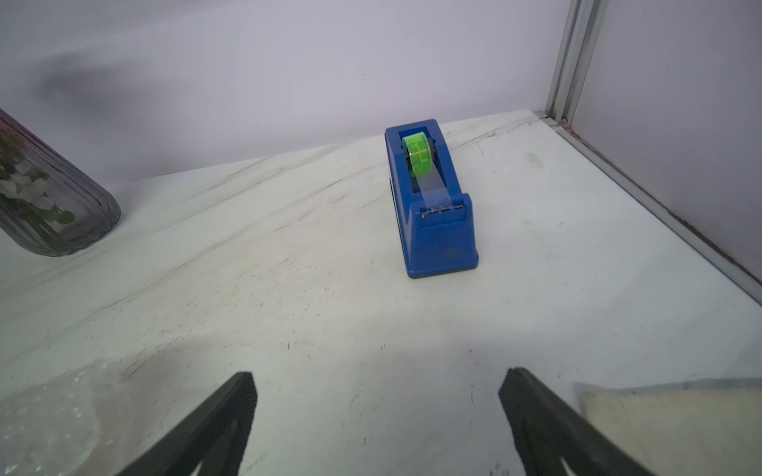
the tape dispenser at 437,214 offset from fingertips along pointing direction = 11.8 cm.
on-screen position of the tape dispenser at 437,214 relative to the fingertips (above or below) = Above.
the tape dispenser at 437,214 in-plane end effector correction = Right by 4.3 cm and up by 1.3 cm.
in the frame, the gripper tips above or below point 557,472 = Above.
